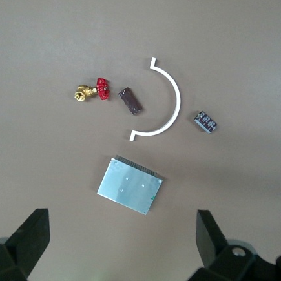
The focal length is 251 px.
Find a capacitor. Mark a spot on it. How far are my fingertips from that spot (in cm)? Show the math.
Where the fingertips would meet: at (122, 223), depth ~ 16.4 cm
Capacitor: at (130, 100), depth ~ 57.7 cm
Ahead = object depth - fingertip depth = 57.7 - 16.4 = 41.3 cm
Right of the fingertips ~ -0.7 cm
Down from the fingertips ~ -12.7 cm
Distance = sqrt(ahead**2 + right**2 + down**2) = sqrt(41.3**2 + (-0.7)**2 + (-12.7)**2) = 43.2 cm
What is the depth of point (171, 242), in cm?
65.1
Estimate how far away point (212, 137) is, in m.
0.600
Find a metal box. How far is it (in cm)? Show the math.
Location: (130, 185)
Edge pixels: (104, 173), (156, 196)
Apparent span = sqrt((156 - 104)**2 + (196 - 173)**2) = 57 px
Real span ~ 13.3 cm
Depth = focal length * real span / apparent span = 251 * 13.3 / 57 = 58.6 cm
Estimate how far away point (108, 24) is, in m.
0.576
